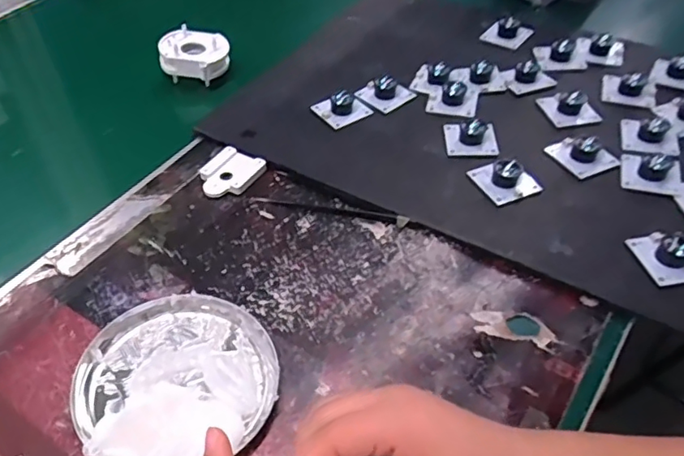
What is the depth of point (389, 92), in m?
0.522
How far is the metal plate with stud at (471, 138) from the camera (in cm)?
48.3
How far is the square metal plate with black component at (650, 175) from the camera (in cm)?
44.6
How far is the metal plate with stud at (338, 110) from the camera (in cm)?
51.8
